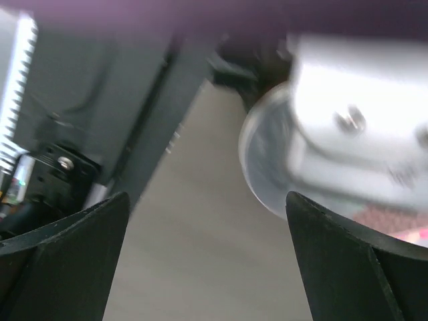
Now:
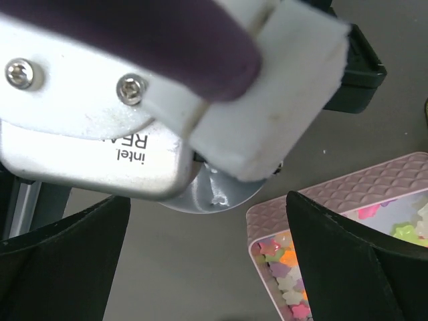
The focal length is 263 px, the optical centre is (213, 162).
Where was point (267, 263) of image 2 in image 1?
hidden
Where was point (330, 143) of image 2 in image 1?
hidden
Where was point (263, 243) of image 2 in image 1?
hidden
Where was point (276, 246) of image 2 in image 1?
hidden
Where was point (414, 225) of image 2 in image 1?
out of view
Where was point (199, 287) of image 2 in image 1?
[251, 294]
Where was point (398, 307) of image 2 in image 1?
on the gripper
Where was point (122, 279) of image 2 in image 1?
[176, 281]
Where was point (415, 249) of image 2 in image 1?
on the gripper
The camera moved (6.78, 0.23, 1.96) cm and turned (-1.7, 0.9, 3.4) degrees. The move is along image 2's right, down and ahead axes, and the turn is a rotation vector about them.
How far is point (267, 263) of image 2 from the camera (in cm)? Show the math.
In image 1: hidden, so can't triangulate
Depth by eye ≈ 27.2 cm
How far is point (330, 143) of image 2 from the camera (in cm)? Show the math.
In image 1: hidden, so can't triangulate
Depth by eye ≈ 22.5 cm
